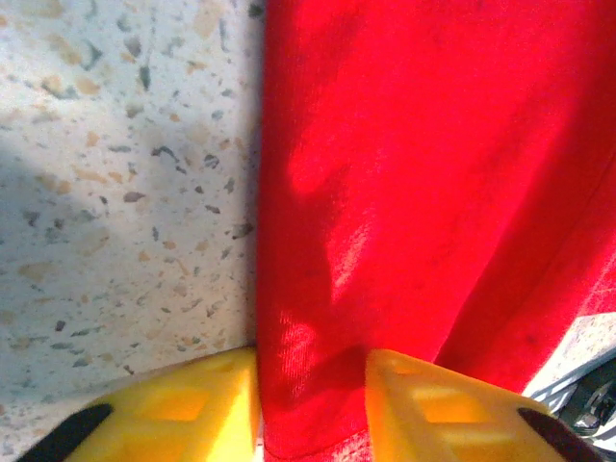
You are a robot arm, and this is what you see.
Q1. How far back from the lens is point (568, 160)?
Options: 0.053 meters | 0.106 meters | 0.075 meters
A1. 0.106 meters

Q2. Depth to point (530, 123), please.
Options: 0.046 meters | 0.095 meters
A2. 0.095 meters

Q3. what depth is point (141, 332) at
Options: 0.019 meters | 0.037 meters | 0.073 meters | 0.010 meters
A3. 0.073 meters

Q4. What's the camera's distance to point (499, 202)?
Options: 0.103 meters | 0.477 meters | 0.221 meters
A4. 0.103 meters

